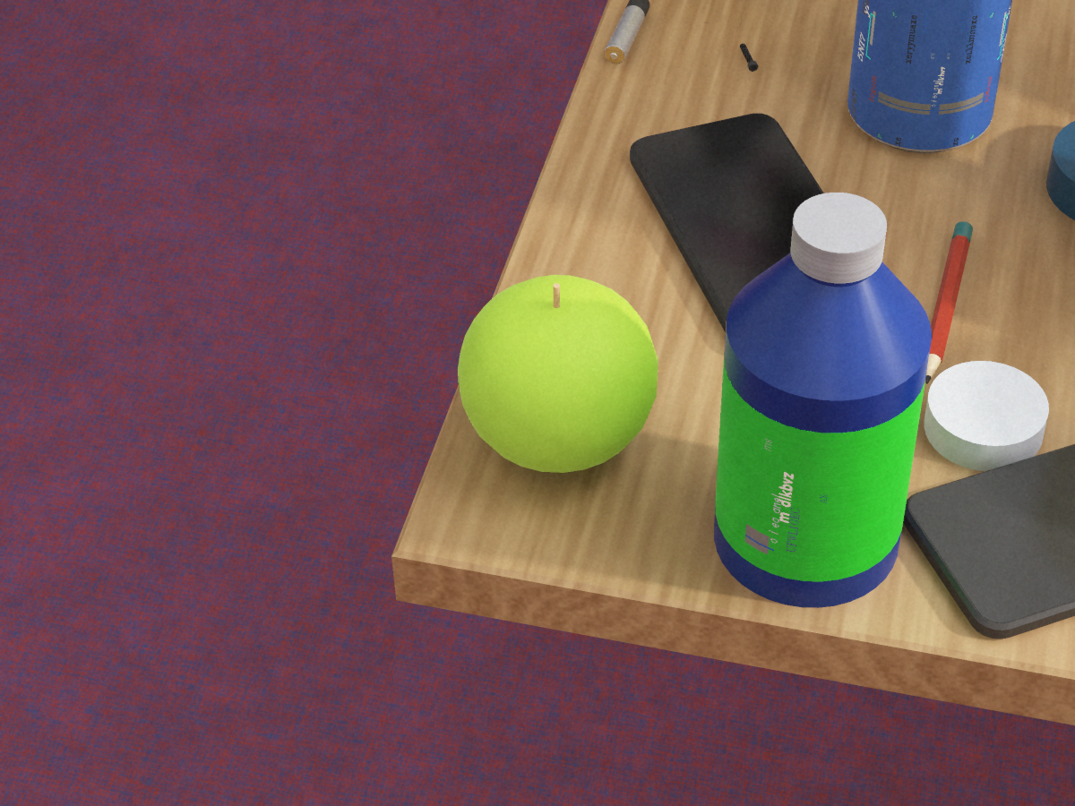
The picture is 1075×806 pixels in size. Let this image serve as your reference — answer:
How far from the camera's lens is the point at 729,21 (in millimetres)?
1014

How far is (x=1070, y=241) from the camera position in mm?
896

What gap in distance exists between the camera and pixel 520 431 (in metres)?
0.768

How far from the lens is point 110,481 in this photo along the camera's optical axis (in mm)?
1729

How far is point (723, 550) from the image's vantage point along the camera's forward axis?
2.522 ft

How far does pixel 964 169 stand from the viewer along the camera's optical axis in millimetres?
931

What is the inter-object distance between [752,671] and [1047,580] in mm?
836

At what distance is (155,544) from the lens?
168.0cm

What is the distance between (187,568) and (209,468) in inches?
4.24

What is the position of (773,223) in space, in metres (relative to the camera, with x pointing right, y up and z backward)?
(0.101, 0.077, -0.896)

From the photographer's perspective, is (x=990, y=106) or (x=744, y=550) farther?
(x=990, y=106)

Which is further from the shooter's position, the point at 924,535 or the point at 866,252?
the point at 924,535

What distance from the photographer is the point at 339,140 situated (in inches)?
80.35

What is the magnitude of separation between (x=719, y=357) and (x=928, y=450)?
9.4 cm

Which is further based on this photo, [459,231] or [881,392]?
[459,231]

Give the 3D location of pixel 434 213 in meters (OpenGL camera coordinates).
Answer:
(-0.097, 0.178, -1.960)

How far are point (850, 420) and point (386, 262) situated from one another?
1.255 m
